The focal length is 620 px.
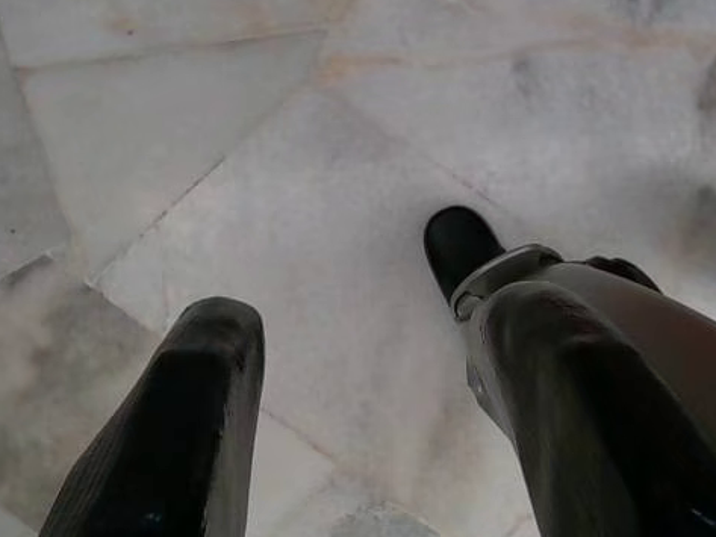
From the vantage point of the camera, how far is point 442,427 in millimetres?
653

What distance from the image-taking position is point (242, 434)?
80 millimetres

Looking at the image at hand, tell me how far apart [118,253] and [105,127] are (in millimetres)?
135

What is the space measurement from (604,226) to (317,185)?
0.959 feet

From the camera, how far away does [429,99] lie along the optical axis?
2.042ft

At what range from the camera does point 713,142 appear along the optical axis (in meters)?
0.611

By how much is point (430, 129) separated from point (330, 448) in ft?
1.164

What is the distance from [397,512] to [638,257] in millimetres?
368

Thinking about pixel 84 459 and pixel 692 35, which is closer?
pixel 84 459

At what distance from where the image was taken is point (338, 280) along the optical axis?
25.52 inches

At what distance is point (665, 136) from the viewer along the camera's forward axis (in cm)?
61.4

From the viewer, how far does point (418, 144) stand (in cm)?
62.8

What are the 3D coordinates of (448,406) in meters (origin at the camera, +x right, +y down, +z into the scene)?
(0.095, 0.145, 0.649)

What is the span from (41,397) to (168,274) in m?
0.220

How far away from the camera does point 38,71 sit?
0.653 meters

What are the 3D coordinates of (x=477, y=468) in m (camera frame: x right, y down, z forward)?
(0.127, 0.213, 0.654)

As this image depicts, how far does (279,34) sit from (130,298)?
32.3cm

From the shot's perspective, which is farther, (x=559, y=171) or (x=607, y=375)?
(x=559, y=171)

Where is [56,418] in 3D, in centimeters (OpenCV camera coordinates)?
(-35.1, 17.5, 70.2)

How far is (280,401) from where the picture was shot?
67.0cm

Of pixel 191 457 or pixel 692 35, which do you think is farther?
pixel 692 35
